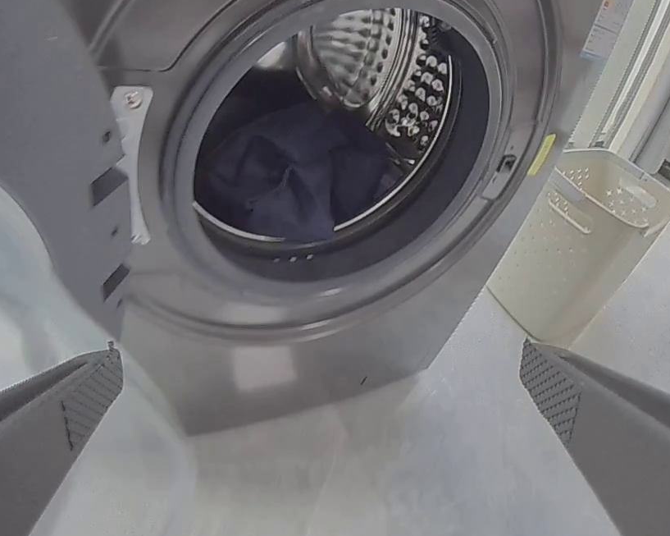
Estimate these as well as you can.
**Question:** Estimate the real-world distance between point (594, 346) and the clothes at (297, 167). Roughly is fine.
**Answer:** 0.88 metres

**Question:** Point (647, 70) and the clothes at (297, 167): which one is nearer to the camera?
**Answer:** The clothes at (297, 167)

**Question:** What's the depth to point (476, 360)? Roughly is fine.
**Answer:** 0.86 metres

